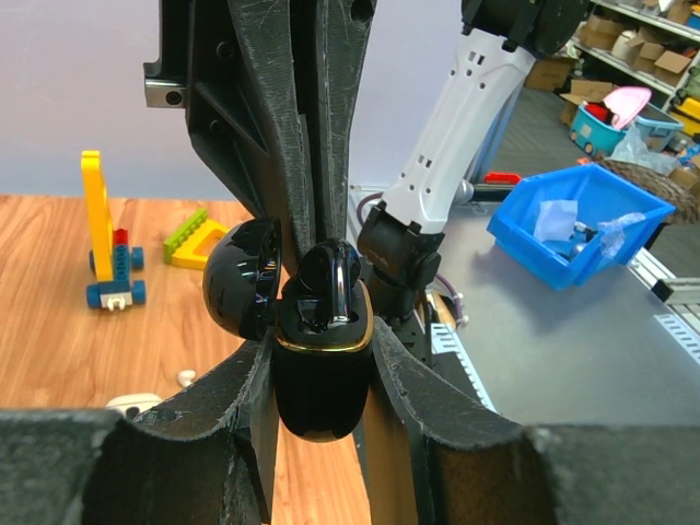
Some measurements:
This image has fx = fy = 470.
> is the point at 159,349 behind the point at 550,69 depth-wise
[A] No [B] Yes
A
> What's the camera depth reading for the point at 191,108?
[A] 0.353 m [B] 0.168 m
B
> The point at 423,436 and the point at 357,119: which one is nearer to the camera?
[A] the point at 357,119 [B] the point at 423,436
B
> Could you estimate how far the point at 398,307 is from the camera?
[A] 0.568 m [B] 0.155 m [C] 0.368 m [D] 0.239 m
A
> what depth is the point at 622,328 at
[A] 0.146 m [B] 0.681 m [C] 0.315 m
B
